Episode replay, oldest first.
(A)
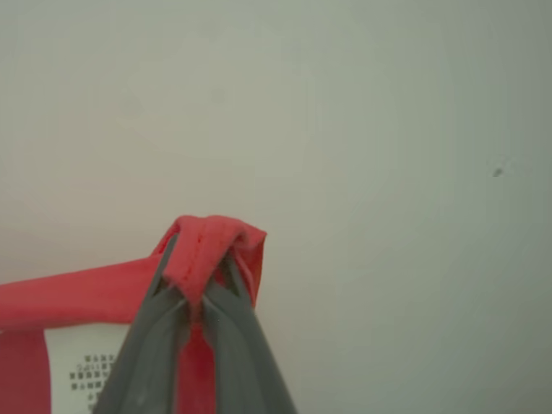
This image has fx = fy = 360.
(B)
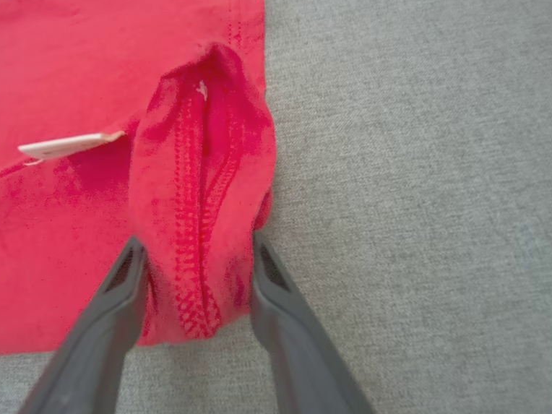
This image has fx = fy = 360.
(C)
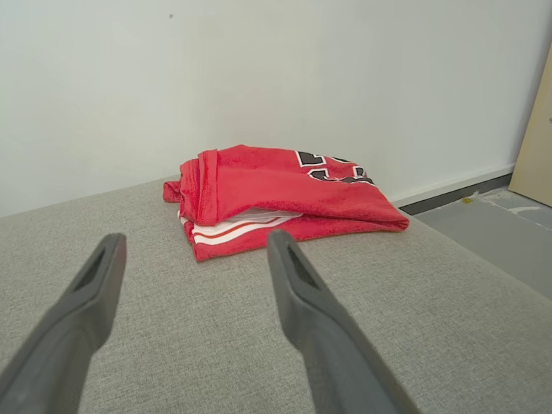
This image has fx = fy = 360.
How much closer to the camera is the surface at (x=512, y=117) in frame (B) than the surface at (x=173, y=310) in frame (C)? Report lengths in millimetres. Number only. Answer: 92
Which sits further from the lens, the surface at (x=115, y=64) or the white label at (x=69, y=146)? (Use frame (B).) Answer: surface at (x=115, y=64)
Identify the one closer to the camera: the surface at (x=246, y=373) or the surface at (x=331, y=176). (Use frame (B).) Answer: surface at (x=246, y=373)
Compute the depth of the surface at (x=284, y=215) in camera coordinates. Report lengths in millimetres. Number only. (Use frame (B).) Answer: 137
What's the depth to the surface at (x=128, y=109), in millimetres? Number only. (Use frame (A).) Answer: 235
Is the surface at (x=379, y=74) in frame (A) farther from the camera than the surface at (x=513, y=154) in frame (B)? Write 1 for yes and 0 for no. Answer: 1
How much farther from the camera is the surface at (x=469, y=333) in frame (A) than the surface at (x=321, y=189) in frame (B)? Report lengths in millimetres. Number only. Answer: 194
